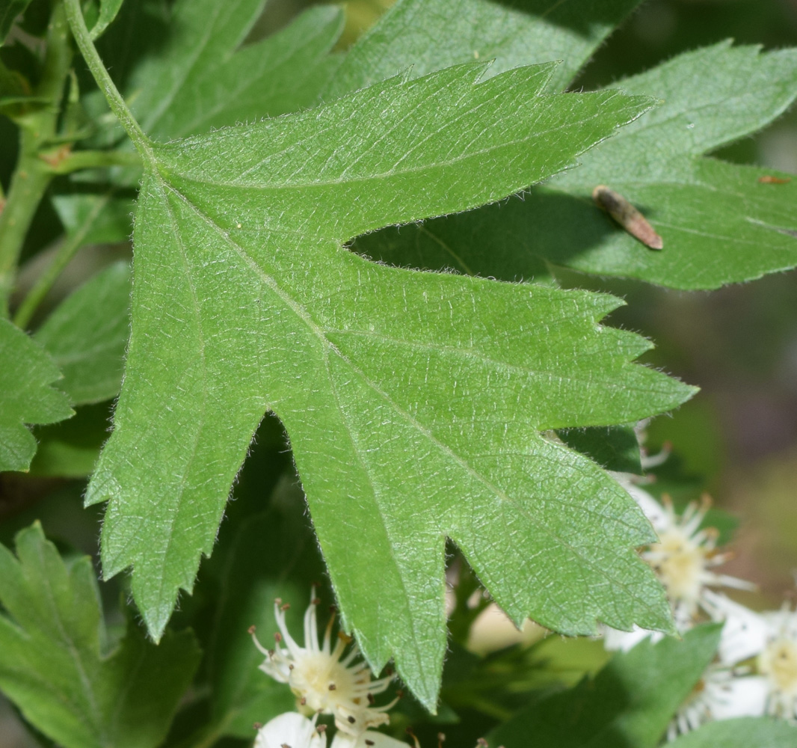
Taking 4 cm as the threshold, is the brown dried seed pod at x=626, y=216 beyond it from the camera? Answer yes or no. Yes
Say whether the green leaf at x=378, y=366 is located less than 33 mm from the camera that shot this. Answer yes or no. No
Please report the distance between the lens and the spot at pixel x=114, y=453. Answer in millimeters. 76
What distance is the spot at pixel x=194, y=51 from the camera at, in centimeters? 9.7
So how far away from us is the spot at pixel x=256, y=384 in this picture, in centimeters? 7.9
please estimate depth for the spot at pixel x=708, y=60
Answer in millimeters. 91
